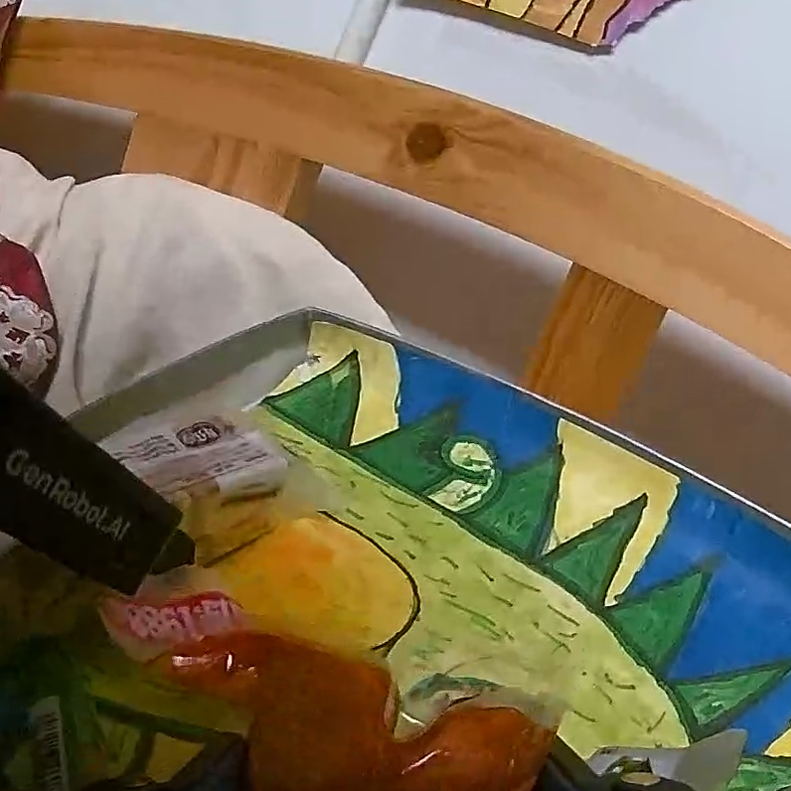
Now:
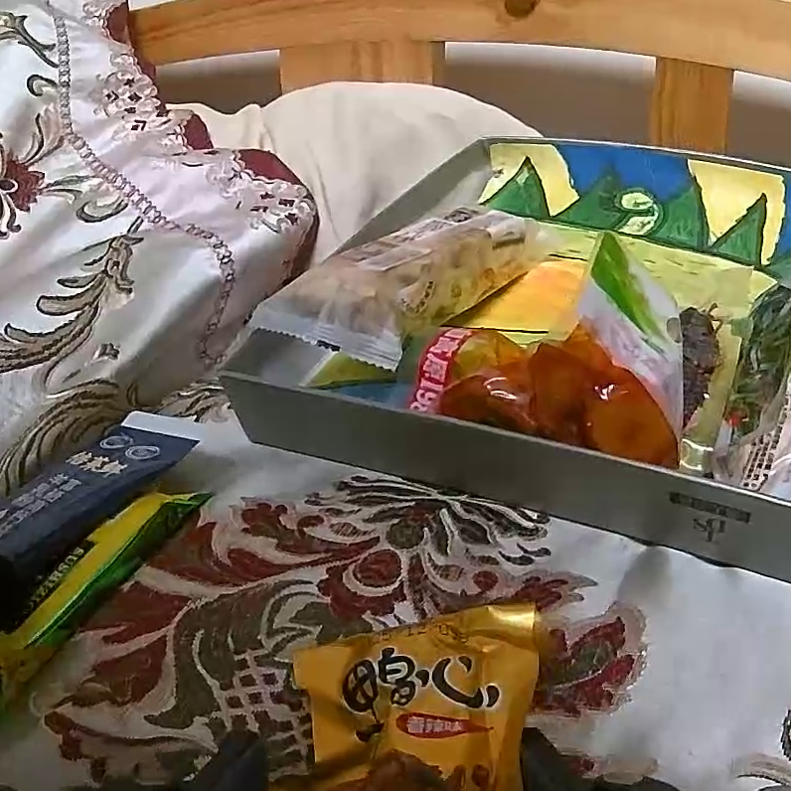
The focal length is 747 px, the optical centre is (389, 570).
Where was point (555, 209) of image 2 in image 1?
[360, 437]
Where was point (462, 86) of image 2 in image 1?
[318, 228]
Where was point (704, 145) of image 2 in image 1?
[592, 400]
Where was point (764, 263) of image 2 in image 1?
[608, 603]
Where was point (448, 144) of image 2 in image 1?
[262, 304]
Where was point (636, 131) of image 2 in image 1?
[514, 350]
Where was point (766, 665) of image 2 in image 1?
out of view
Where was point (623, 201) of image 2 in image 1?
[453, 451]
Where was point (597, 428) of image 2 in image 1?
out of view
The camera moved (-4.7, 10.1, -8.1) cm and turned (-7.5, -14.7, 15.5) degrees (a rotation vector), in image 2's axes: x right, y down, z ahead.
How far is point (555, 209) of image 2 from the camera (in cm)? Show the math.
Match in image 1: (360, 437)
Lens distortion: too large to triangulate
Estimated depth ≈ 36.8 cm
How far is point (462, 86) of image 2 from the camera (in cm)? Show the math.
Match in image 1: (318, 228)
Lens distortion: too large to triangulate
Estimated depth ≈ 40.6 cm
